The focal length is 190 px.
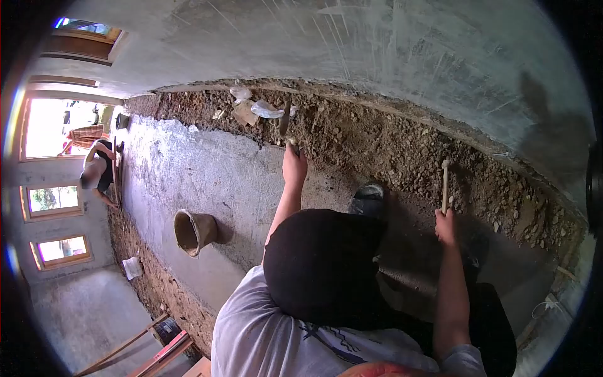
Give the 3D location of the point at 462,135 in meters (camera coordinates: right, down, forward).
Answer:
(0.560, -0.193, 0.505)

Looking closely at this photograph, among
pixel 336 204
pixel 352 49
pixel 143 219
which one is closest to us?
pixel 352 49

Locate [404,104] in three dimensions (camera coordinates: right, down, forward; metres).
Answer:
(0.321, -0.279, 0.530)

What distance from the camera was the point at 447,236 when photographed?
1.486ft

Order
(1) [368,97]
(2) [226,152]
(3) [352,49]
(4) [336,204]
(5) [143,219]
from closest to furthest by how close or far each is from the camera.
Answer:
(3) [352,49] → (1) [368,97] → (4) [336,204] → (2) [226,152] → (5) [143,219]

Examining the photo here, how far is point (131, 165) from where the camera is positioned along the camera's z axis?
4.766 feet

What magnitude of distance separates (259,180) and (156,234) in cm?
123.4

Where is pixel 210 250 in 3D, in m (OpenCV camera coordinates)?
(-0.559, 0.354, 0.992)

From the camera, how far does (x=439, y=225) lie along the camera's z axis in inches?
19.63

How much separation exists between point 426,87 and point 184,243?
121.5cm

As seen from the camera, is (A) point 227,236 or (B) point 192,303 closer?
(A) point 227,236

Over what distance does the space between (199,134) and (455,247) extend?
129.0 cm

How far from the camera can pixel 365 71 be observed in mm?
405

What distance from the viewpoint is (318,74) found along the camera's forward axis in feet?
1.701

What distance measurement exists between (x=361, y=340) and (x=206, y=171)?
1032mm

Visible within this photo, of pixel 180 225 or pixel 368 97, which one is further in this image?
pixel 180 225

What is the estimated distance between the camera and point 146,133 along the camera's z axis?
4.241 ft

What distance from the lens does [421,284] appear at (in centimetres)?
62.8

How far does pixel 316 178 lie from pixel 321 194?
0.212ft

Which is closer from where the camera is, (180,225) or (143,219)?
(180,225)

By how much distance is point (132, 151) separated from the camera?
4.757 ft

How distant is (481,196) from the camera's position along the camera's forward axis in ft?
1.700

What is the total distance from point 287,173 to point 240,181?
14.20 inches
